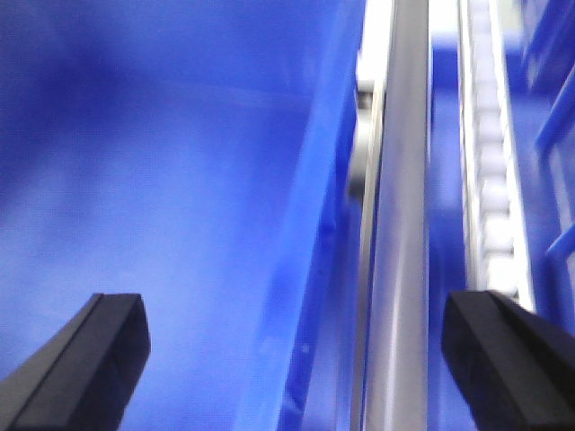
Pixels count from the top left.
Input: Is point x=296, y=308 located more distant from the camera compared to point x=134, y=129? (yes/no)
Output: no
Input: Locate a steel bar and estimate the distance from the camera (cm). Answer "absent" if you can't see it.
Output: x=400, y=225, 34 cm
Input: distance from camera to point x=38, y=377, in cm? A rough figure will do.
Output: That's 8 cm.
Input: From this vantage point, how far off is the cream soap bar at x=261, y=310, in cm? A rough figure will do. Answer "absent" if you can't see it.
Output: absent
